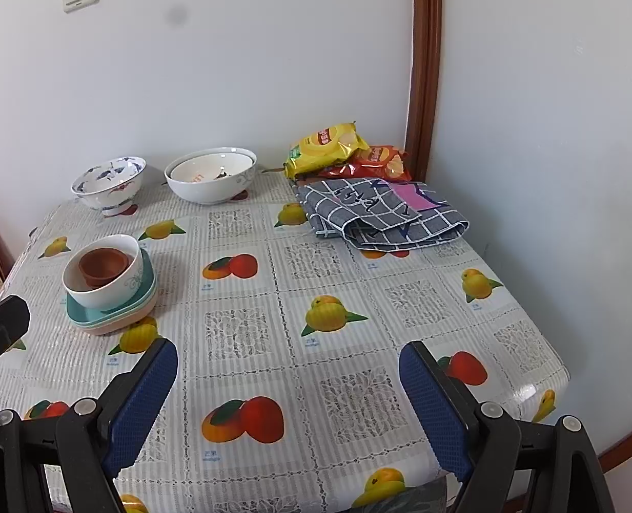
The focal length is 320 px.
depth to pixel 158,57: 0.528 m
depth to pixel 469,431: 0.068 m
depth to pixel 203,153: 0.668 m
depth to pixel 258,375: 0.324 m
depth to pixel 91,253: 0.362 m
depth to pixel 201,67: 0.575 m
